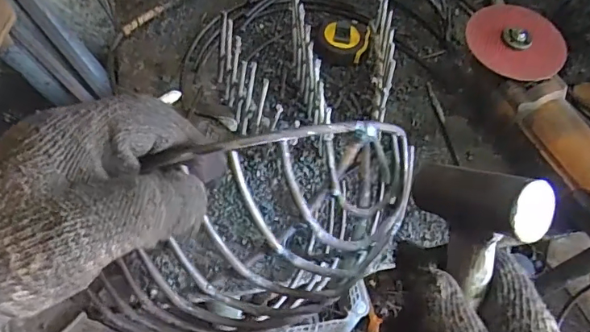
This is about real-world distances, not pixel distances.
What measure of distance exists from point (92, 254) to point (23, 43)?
44.70 inches

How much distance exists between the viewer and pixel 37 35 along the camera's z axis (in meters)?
1.13

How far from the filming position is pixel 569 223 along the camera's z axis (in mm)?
481

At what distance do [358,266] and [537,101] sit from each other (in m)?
0.30

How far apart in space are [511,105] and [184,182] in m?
0.39

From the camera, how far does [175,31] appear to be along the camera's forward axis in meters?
0.58

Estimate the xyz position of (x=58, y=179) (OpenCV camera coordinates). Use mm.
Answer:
(-97, 5, 202)

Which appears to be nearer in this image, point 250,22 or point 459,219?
point 459,219

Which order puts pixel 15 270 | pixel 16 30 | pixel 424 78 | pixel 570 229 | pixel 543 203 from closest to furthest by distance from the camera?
pixel 15 270, pixel 543 203, pixel 570 229, pixel 424 78, pixel 16 30

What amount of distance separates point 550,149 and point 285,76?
0.28 m

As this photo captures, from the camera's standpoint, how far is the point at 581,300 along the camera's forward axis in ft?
4.48

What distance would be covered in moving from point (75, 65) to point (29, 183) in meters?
1.13

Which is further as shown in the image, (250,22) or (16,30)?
(16,30)

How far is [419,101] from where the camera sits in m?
0.56

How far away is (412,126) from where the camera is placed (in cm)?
54.6

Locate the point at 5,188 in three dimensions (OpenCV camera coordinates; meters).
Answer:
(-0.114, 0.009, 0.193)

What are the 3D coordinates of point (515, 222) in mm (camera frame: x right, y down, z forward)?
(103, 26, 230)

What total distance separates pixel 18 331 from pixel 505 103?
1.26m

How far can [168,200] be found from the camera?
0.685ft

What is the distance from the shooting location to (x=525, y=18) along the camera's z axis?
49.5 cm

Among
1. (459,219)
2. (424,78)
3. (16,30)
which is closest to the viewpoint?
(459,219)

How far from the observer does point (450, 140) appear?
0.54 metres

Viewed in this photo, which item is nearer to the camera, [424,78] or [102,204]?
[102,204]
